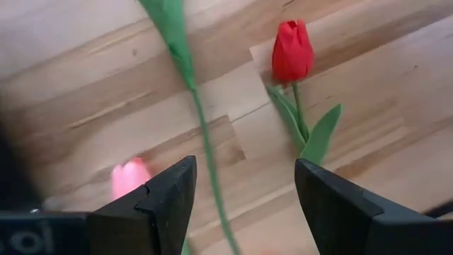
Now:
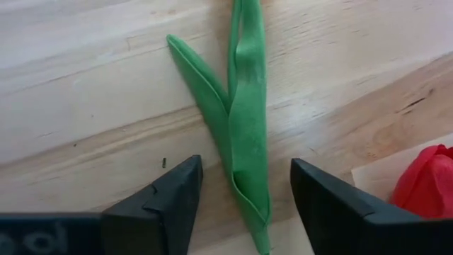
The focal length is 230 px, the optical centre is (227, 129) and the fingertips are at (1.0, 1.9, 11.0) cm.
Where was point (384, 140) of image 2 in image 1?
[270, 29]
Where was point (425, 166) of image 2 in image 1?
[278, 34]
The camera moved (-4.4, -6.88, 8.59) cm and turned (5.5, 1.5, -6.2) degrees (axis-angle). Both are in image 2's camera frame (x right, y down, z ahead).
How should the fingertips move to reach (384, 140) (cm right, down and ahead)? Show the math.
Match in image 1: (270, 29)
Lens distortion: small
Without the rotation = (270, 29) rotated by (-5.5, -1.5, 6.2) degrees = (271, 59)
Shift in x = 271 - 384 = -113 px
Pixels from centre = 271 - 227 = 44 px
Depth = (focal length * move right - pixels from centre * move ahead) / shift = (230 * (-4.4) - 44 * 8.59) / (-113) = (-1012 - 377.96) / (-113) = -1389.96 / (-113) = 12.3 cm
Right of the camera = (x - centre x) * depth / focal length = (384 - 227) * 12.3 / 230 = 8.4 cm
Down from the camera = (y - centre y) * depth / focal length = (140 - 129) * 12.3 / 230 = 0.6 cm
Offset = (right, down, depth) - fingertips = (8.4, 0.6, 12.3) - (1.0, 1.9, 11.0) = (7.4, -1.3, 1.3) cm
Would closing now pinch that exact spot? no
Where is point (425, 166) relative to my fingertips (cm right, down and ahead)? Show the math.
Match in image 1: (278, 34)
Lens distortion: small
Without the rotation = (278, 34) rotated by (-5.5, -1.5, 6.2) degrees = (279, 65)
Shift in x = 279 - 425 = -146 px
Pixels from centre = 279 - 227 = 52 px
Depth = (focal length * move right - pixels from centre * move ahead) / shift = (230 * (-4.4) - 52 * 8.59) / (-146) = (-1012 - 446.68) / (-146) = -1458.68 / (-146) = 10.0 cm
Right of the camera = (x - centre x) * depth / focal length = (425 - 227) * 10.0 / 230 = 8.6 cm
Down from the camera = (y - centre y) * depth / focal length = (166 - 129) * 10.0 / 230 = 1.6 cm
Offset = (right, down, depth) - fingertips = (8.6, 1.6, 10.0) - (1.0, 1.9, 11.0) = (7.6, -0.3, -1.0) cm
Would closing now pinch that exact spot? no
